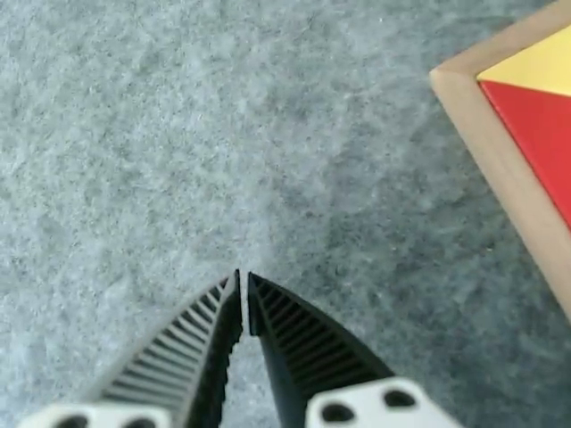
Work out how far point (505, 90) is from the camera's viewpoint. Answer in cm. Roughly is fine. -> 13 centimeters
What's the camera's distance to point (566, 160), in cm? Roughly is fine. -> 12 centimeters
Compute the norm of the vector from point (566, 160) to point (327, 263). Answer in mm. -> 79 millimeters
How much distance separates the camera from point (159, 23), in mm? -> 183 millimeters
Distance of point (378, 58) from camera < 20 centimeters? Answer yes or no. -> Yes
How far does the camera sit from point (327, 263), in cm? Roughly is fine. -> 14 centimeters
